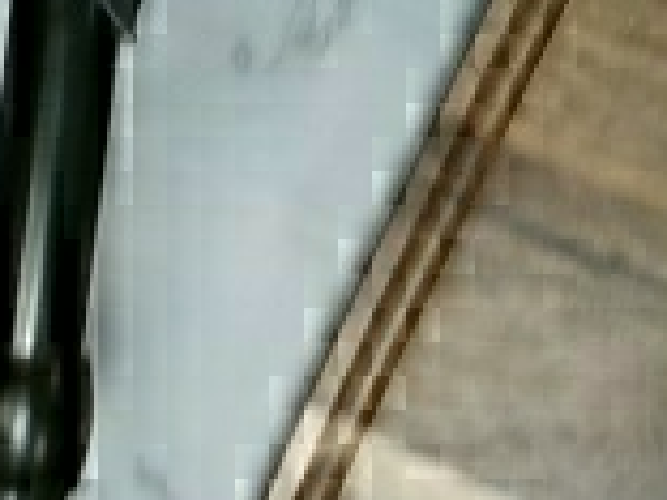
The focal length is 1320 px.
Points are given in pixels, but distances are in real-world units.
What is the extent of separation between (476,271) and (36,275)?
0.358 ft

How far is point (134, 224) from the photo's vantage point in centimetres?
32.3

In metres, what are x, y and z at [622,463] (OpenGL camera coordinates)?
(0.065, -0.049, -0.307)

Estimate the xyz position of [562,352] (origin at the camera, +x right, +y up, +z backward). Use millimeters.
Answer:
(52, -23, -306)

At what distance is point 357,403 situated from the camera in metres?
0.308

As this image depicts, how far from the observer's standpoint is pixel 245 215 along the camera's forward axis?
32.2cm

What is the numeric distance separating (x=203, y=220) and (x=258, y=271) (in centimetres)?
1.9

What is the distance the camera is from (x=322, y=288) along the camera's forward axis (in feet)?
1.054

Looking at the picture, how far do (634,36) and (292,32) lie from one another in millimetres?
78

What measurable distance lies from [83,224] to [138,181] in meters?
0.077

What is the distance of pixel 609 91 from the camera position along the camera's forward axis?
0.304 m

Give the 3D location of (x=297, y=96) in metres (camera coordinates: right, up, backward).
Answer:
(-0.009, 0.037, -0.320)

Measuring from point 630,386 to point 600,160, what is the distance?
0.170ft

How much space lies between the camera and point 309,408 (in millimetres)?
308

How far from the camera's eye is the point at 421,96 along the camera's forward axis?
1.047ft

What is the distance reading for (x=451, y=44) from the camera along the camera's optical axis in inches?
12.53

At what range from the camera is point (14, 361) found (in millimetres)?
241

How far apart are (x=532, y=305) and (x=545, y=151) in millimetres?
35
